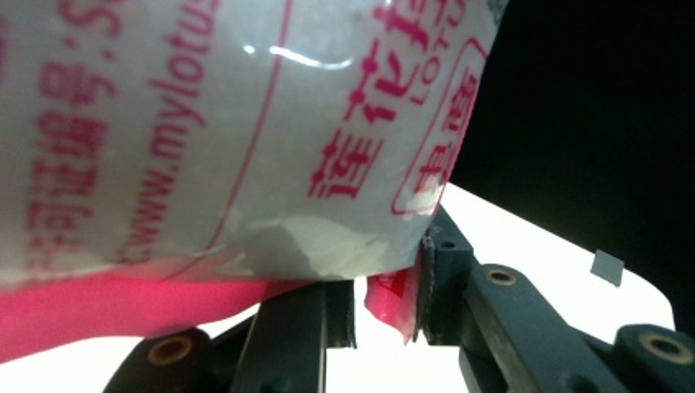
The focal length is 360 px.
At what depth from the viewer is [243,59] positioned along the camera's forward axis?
3.7 centimetres

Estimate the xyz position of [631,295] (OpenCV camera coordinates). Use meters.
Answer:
(0.201, 0.070, 0.249)

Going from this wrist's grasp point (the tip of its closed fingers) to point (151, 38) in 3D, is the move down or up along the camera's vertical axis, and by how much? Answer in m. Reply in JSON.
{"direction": "up", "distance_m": 0.022}

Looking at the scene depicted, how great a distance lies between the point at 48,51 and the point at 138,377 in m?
0.045

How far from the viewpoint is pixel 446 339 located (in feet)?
0.270

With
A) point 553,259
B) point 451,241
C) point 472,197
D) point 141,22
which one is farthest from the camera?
point 472,197

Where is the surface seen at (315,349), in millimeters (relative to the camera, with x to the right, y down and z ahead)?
(-5, 24, 55)

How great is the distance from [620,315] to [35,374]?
0.999 feet

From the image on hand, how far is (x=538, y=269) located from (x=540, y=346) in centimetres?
22.3

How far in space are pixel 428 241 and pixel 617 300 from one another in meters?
0.241

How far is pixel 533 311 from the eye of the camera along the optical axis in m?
0.062

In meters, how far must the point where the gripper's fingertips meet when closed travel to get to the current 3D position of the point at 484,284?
0.048

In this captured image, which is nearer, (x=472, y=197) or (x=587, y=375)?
(x=587, y=375)

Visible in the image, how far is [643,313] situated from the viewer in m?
0.235

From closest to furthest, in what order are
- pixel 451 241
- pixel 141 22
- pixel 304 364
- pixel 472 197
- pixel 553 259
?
pixel 141 22
pixel 304 364
pixel 451 241
pixel 553 259
pixel 472 197

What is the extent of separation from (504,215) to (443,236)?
249 mm

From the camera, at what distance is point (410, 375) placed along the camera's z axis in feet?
0.516

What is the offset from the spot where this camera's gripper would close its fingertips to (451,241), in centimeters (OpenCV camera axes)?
(1.3, 0.2, -3.6)

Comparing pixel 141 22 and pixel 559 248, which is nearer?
pixel 141 22

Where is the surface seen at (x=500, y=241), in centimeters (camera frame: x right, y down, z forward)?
(11.6, 3.4, 26.9)

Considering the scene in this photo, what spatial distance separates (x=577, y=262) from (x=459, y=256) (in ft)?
0.812

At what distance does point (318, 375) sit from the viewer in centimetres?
5.1

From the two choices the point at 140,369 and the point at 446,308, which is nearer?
the point at 140,369

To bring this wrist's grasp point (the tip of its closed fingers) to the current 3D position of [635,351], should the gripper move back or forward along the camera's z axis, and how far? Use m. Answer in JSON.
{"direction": "back", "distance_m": 0.058}

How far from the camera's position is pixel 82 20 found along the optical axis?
0.031m

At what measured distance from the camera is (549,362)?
0.051 metres

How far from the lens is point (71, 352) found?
13.2 centimetres
